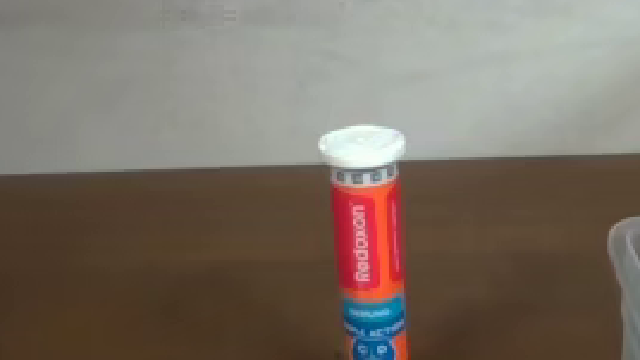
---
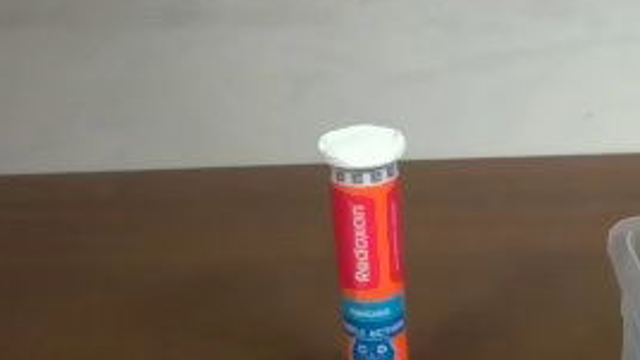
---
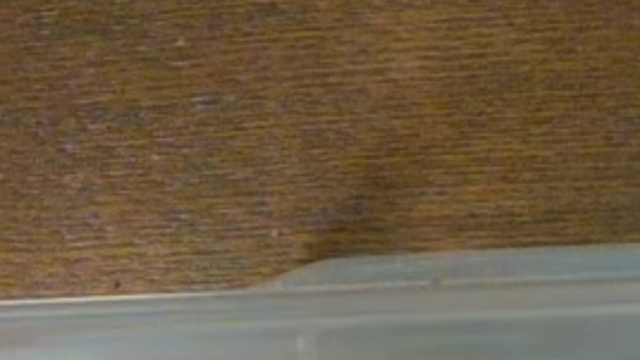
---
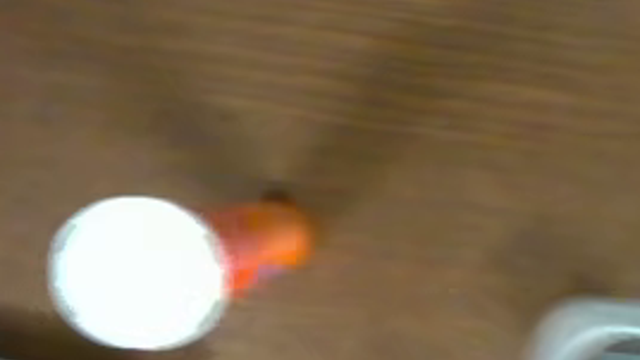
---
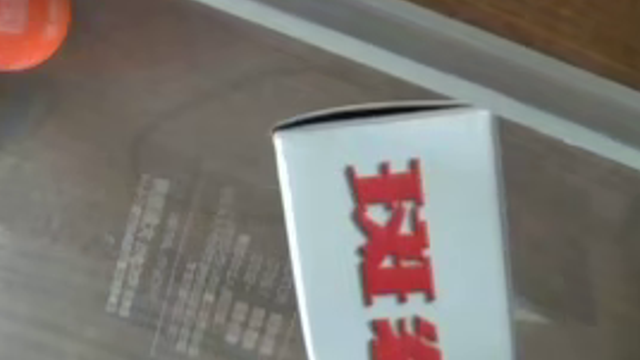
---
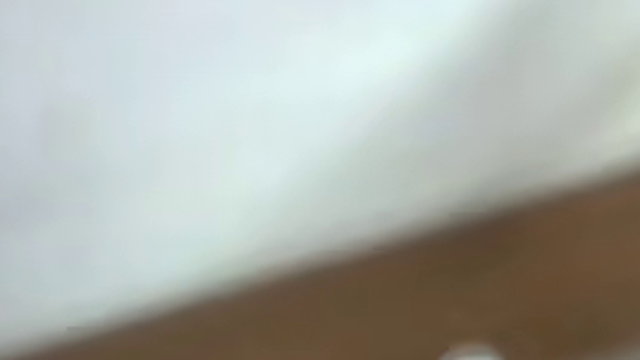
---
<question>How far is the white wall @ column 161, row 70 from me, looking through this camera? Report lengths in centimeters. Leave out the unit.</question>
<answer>59.4</answer>
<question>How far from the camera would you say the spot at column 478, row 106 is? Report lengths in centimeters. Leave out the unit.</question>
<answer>66.0</answer>
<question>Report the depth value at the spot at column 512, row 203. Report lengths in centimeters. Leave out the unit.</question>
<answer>69.0</answer>
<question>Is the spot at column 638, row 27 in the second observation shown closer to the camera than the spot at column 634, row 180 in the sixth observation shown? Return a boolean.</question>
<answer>True</answer>
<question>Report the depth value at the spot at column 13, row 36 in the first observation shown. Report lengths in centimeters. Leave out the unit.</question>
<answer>62.3</answer>
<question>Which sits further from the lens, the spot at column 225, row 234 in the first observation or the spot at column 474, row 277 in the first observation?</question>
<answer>spot at column 225, row 234 in the first observation</answer>
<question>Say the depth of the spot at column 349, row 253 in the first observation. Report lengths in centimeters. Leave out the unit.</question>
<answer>31.2</answer>
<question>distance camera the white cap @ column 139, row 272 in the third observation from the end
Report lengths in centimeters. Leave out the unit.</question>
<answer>18.2</answer>
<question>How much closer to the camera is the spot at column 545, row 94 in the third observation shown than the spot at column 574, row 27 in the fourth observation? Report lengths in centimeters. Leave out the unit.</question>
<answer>15.6</answer>
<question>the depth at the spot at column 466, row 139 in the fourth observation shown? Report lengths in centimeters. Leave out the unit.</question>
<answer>30.3</answer>
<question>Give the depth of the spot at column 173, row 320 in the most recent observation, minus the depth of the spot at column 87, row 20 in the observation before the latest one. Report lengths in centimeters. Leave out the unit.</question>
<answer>47.8</answer>
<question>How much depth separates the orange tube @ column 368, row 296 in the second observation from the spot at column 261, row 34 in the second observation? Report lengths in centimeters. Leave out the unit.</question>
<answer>28.5</answer>
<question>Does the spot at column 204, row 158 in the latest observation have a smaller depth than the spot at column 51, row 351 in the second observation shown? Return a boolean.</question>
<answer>False</answer>
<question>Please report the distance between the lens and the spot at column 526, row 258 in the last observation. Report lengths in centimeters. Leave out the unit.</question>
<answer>62.4</answer>
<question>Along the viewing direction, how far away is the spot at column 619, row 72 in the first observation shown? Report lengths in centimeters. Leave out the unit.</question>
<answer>58.1</answer>
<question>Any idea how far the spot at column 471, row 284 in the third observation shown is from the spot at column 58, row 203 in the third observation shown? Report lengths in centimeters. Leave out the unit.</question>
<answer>8.5</answer>
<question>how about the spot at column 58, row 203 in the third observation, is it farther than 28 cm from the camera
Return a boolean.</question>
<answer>False</answer>
